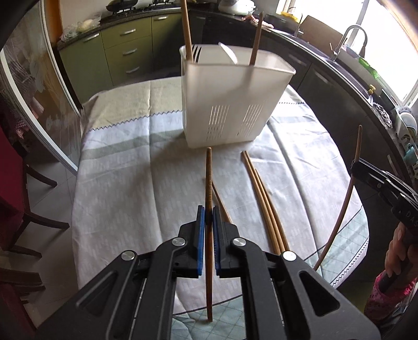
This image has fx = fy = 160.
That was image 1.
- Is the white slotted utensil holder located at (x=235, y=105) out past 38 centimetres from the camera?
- No
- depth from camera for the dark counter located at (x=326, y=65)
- 51.9 centimetres
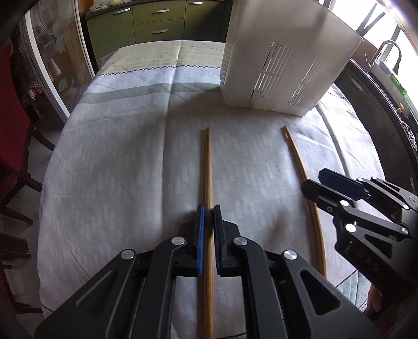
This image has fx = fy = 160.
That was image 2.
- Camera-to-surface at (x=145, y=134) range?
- 15.5 centimetres
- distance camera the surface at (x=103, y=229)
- 11.1 centimetres
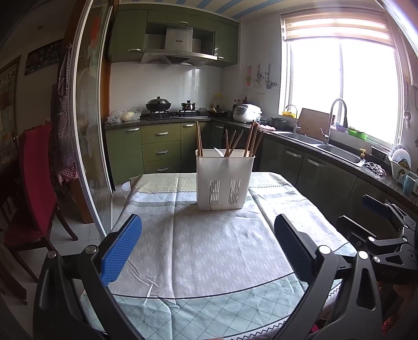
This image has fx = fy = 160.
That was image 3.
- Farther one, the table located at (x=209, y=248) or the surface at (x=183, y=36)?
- The surface at (x=183, y=36)
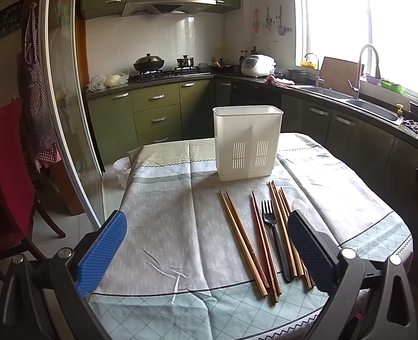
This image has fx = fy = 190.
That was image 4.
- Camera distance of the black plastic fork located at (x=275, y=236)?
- 30.5 centimetres
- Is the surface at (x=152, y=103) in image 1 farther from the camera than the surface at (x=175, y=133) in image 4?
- No
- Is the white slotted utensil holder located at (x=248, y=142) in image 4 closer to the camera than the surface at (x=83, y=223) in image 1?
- No
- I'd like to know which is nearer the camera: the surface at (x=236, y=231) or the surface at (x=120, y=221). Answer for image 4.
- The surface at (x=120, y=221)
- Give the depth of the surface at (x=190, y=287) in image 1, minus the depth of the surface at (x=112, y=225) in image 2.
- 6.1 centimetres
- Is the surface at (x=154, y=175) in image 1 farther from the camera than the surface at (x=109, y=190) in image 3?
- No
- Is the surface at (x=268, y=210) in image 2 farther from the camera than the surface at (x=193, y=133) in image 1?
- No
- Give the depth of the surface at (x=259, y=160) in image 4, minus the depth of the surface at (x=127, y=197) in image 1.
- 20.6 centimetres
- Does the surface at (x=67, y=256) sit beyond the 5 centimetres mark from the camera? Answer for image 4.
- Yes
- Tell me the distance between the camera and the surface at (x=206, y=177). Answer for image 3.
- 39.0 centimetres
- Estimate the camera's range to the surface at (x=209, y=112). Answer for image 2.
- 17.6 centimetres
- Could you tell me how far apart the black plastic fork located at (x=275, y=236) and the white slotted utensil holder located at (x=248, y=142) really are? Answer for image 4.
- 19.6 centimetres
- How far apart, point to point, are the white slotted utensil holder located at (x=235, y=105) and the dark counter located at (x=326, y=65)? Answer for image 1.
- 81.0 centimetres
